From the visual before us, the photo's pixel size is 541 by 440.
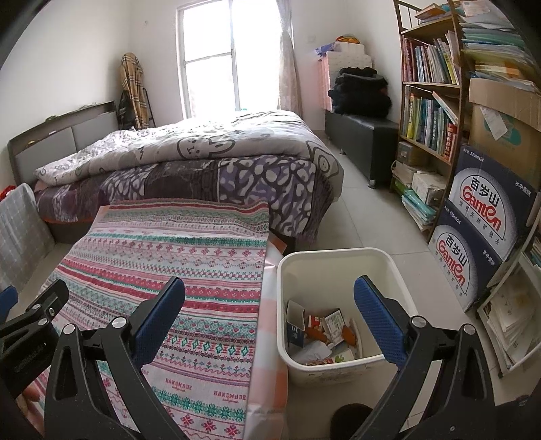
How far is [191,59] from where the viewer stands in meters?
1.944

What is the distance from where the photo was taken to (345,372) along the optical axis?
24.1 centimetres

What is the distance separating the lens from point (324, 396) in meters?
0.349

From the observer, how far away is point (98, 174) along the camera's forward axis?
701 mm

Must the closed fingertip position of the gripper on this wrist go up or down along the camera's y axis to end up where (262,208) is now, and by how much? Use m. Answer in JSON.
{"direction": "up", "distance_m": 0.070}

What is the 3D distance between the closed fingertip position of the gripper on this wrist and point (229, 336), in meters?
0.186

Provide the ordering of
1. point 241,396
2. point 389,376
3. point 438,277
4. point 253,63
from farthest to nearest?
1. point 253,63
2. point 438,277
3. point 389,376
4. point 241,396

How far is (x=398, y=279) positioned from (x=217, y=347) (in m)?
0.317

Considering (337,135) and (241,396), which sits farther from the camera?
(337,135)

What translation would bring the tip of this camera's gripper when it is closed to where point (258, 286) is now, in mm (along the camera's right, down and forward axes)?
(-21, 69, 200)

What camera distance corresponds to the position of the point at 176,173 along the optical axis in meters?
0.585

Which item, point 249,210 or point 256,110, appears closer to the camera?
point 249,210

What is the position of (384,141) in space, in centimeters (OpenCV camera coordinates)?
(63.5, -44.4, 97.4)

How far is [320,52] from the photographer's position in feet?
4.857

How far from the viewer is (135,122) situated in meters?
1.965

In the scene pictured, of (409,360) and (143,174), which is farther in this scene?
(143,174)

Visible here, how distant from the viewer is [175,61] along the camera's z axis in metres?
1.891

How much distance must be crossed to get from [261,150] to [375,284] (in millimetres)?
474

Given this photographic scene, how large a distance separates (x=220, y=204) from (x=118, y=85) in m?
2.675

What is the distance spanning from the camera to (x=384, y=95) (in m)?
1.318

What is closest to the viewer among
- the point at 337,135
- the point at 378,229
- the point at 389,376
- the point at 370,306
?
the point at 370,306

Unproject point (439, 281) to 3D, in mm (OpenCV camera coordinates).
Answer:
(633, 224, 567)

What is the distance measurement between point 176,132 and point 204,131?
13.9cm

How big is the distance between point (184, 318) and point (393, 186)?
123.6cm

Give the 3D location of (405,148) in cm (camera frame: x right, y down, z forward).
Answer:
(70.7, -38.1, 88.3)

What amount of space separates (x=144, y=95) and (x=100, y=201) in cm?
239.9

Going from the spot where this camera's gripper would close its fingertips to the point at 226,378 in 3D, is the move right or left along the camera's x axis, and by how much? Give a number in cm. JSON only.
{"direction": "left", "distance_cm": 5.7}
